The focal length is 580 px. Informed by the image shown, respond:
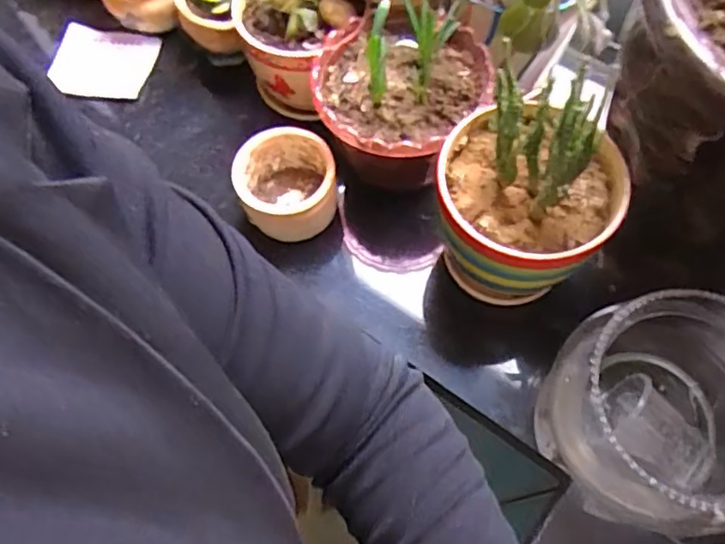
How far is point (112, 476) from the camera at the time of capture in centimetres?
17.4

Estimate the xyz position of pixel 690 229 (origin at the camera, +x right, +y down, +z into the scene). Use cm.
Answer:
(24.5, -3.1, 42.5)

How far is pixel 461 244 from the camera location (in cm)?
43.0

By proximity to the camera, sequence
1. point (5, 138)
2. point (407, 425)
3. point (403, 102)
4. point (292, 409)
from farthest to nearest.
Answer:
point (403, 102), point (407, 425), point (292, 409), point (5, 138)

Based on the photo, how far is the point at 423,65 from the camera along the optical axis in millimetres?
497

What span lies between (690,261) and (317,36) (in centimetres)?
37.4

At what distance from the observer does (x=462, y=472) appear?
11.30 inches

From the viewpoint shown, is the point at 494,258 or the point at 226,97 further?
the point at 226,97

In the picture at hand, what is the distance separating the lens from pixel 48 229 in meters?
0.163

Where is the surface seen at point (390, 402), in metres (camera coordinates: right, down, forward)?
(0.016, 0.069, 0.302)

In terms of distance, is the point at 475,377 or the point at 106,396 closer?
the point at 106,396

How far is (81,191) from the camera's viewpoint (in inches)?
6.82

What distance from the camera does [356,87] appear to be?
49.2cm

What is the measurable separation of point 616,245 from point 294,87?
330 millimetres

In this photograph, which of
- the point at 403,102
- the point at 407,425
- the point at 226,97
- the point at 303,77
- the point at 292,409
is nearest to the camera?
the point at 292,409

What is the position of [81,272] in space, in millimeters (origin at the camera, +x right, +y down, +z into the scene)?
(-80, 0, 170)

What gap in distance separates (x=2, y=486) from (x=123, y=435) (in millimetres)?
33

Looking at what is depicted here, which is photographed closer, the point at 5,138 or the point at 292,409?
the point at 5,138

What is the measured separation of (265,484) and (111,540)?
6.0cm

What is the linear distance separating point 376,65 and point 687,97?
8.67 inches

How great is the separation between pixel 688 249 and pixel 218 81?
0.510 metres

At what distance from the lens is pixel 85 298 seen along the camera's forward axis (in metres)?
0.169

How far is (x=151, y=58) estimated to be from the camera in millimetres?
675
